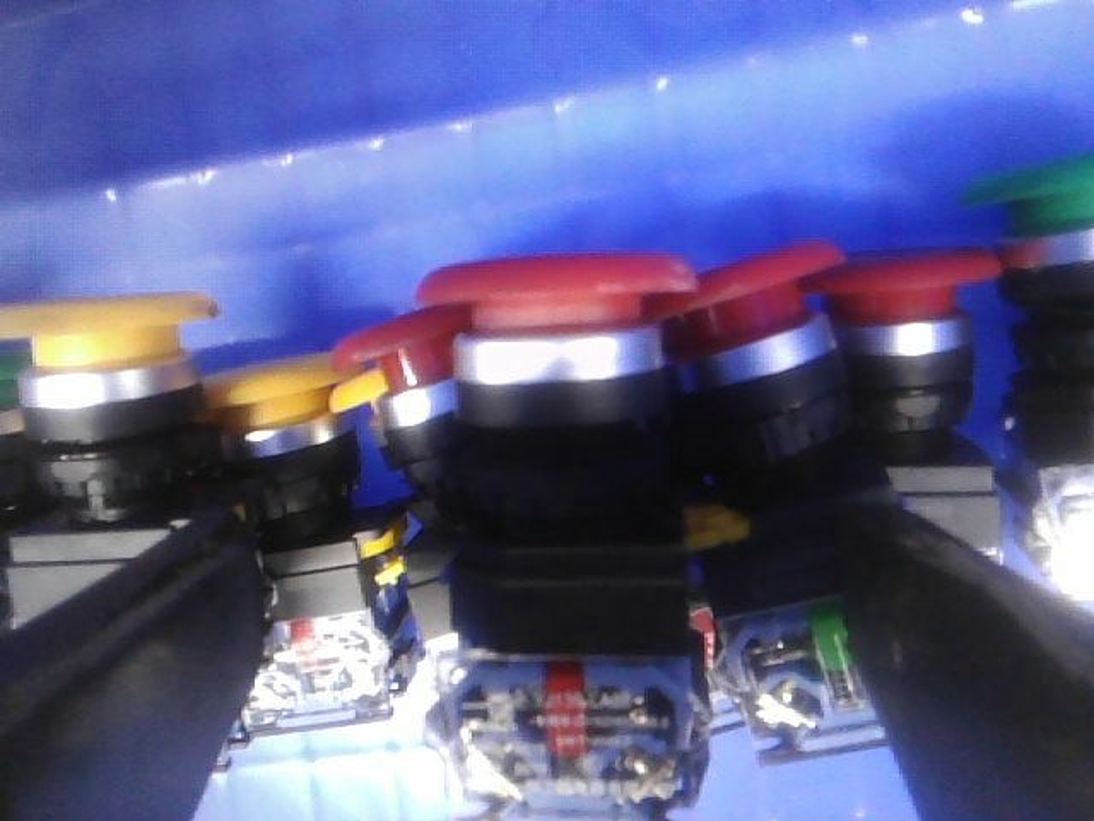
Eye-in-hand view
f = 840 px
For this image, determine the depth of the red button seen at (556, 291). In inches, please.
4.3 in
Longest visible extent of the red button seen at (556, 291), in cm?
3.8 cm
